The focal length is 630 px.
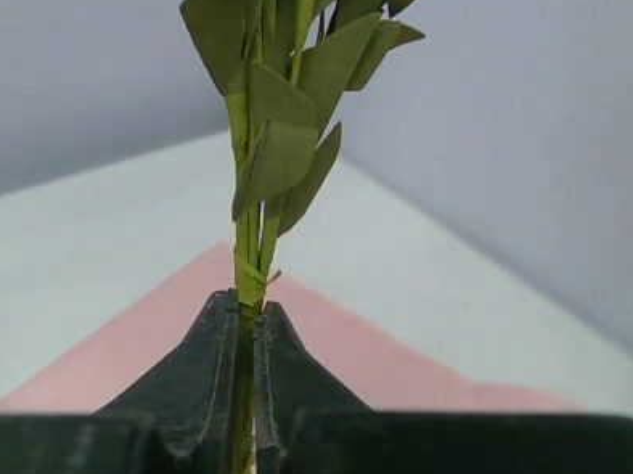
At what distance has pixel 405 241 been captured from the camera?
66.9 cm

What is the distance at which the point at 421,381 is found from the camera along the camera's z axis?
0.517 meters

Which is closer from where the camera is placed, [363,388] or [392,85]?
[363,388]

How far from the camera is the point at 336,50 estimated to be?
13.4cm

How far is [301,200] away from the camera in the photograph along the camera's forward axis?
144 millimetres

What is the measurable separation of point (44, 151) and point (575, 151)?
1.831ft

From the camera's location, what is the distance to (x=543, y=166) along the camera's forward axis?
59.5 cm

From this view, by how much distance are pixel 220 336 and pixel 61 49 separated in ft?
2.088

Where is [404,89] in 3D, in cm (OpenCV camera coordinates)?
(9.3, -15.9, 68.9)

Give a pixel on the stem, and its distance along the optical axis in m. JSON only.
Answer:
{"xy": [243, 275], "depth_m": 0.139}

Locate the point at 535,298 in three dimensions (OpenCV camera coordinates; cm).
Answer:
(21.0, 5.9, 62.9)

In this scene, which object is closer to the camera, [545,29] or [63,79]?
[545,29]

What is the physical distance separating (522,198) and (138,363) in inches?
15.31

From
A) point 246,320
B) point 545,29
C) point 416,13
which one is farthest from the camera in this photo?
point 416,13

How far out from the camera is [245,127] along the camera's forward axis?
0.133 meters

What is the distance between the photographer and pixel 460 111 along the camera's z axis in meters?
0.646

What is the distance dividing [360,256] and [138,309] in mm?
227

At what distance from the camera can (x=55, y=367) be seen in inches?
18.52
